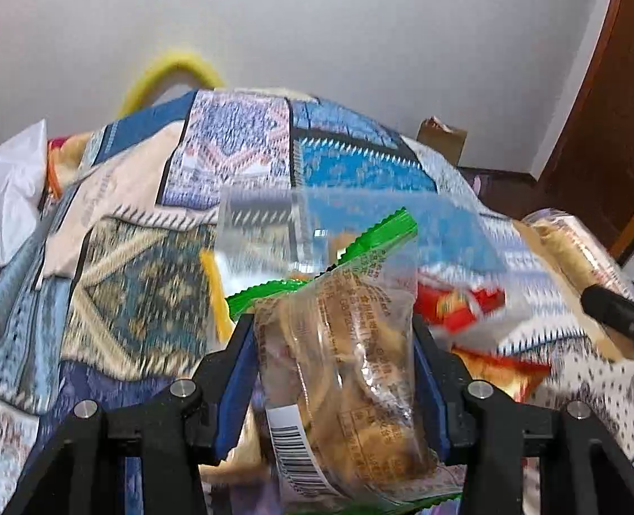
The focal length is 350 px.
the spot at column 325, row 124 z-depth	21.1 in
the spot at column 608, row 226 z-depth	53.9 in
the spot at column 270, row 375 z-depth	4.0 in
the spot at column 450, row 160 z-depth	52.4 in
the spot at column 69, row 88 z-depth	38.4 in
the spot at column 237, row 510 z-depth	7.0 in
